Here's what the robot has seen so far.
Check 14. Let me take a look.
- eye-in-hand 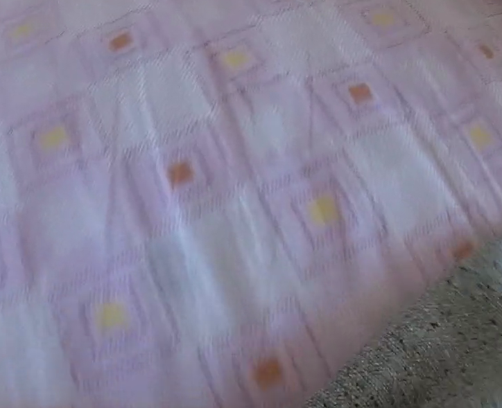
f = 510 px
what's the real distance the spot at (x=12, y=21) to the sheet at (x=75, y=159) approx. 10.3 centimetres
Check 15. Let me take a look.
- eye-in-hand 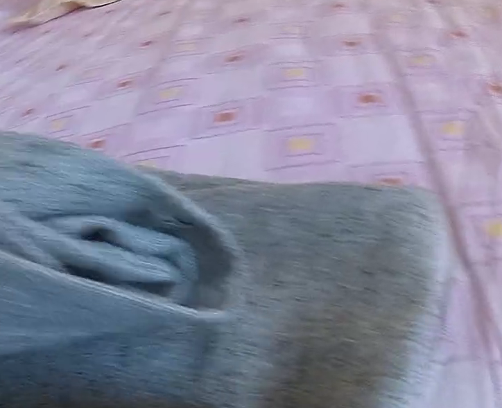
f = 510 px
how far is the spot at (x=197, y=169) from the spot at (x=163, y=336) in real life approx. 14.3 centimetres
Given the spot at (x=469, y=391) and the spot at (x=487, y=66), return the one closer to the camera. the spot at (x=469, y=391)
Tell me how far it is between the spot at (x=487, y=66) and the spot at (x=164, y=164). approx. 21.8 centimetres
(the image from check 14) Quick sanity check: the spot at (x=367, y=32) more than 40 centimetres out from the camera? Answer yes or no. no
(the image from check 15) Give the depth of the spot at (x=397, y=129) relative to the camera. approx. 27.0 centimetres
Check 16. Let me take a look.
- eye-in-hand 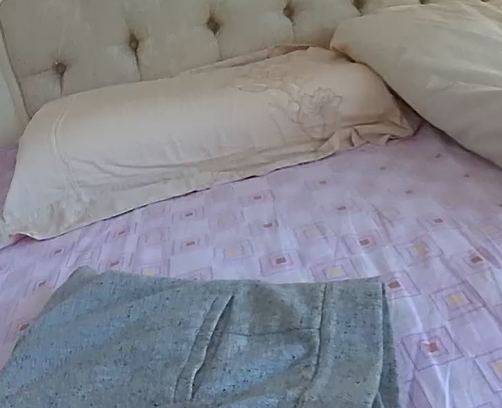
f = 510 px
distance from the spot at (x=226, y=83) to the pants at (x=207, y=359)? approx. 57.7 centimetres
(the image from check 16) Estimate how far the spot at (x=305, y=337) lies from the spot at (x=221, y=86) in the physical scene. approx. 56.7 centimetres
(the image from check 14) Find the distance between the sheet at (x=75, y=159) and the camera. approx. 19.3 centimetres
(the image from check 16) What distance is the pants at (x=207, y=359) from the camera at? approx. 30.9 centimetres
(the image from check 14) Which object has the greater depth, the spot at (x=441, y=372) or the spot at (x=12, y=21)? the spot at (x=12, y=21)
